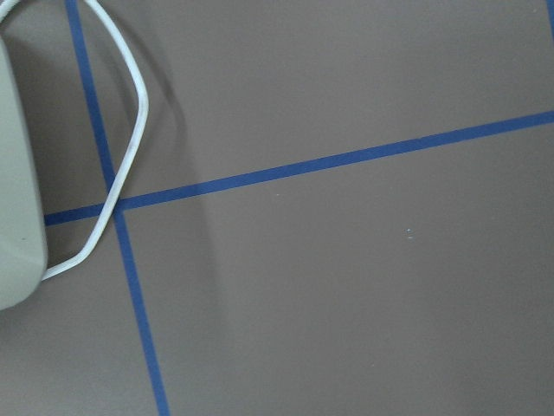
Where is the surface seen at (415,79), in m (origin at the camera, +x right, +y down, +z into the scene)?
(0.119, -0.112, 0.345)

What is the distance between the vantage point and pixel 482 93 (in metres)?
0.344

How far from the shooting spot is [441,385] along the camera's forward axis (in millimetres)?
359

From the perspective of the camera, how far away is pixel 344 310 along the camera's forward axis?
358 millimetres

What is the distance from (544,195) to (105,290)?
396mm

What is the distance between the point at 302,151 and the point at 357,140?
0.160 feet

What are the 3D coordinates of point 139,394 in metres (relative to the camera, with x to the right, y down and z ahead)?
(-0.126, 0.170, 0.368)

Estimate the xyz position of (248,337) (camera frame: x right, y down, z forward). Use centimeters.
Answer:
(-2.6, 11.5, 36.2)

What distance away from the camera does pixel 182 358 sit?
0.365 m

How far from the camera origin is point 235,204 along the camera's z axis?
356 millimetres

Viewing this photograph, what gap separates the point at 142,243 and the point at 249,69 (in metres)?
0.181

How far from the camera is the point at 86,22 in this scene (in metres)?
0.350

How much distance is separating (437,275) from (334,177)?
125 millimetres

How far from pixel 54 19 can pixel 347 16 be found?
255 mm

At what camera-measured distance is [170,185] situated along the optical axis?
1.169 ft

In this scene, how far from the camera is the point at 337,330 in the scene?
1.179 ft

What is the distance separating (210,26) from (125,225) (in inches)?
7.46

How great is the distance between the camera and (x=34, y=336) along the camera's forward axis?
0.367 metres
